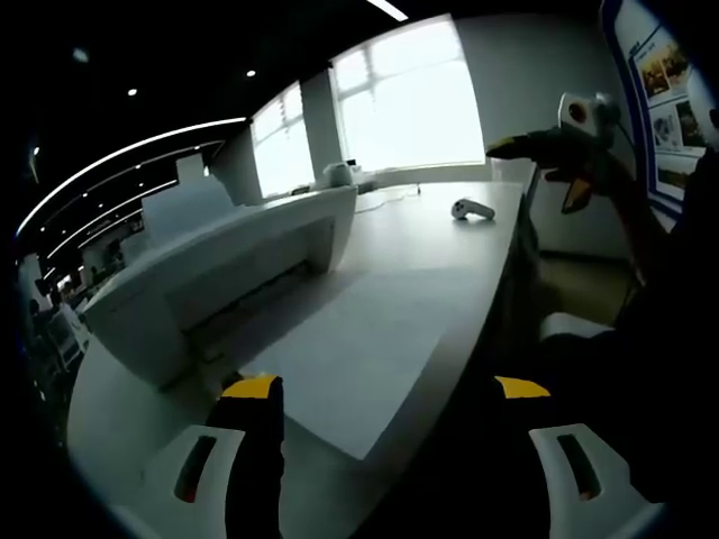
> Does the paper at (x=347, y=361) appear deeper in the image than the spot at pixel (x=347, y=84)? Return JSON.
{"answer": false}
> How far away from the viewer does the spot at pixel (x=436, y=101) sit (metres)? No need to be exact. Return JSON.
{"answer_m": 1.9}
